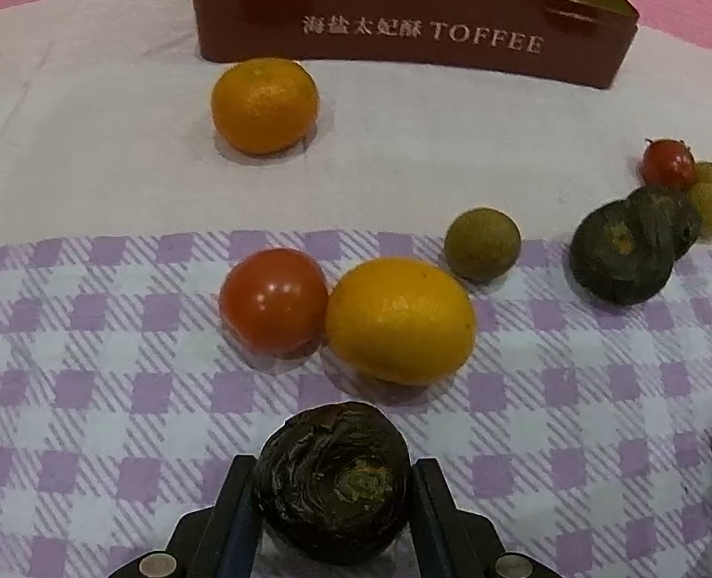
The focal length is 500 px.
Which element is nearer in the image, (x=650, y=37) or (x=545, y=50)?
(x=545, y=50)

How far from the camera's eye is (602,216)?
0.162 m

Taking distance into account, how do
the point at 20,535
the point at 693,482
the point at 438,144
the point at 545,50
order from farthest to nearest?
the point at 545,50 → the point at 438,144 → the point at 693,482 → the point at 20,535

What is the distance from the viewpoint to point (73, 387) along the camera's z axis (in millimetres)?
131

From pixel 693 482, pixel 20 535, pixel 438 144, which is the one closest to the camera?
pixel 20 535

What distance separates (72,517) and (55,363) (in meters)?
0.049

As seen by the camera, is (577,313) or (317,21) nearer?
(577,313)

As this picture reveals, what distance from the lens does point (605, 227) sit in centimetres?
15.9

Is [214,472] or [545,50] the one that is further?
[545,50]

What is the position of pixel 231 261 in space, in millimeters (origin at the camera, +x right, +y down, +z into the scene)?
(-40, -9, 160)

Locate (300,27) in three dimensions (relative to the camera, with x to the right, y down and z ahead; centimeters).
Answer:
(-2.4, -12.2, 21.0)

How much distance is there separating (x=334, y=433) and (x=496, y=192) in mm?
125

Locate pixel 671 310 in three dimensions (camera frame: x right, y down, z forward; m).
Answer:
(0.123, 0.005, 0.168)

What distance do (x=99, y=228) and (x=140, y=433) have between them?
0.080 m

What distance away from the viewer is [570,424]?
14.1 centimetres

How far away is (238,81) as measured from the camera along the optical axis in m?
0.169

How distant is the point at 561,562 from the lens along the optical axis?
0.117 m

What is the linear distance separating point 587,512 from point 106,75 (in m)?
0.276

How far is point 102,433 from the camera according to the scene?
0.124m

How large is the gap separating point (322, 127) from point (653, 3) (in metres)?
0.383

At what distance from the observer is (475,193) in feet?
0.614

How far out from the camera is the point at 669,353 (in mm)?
157

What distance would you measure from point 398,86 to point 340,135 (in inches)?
1.81
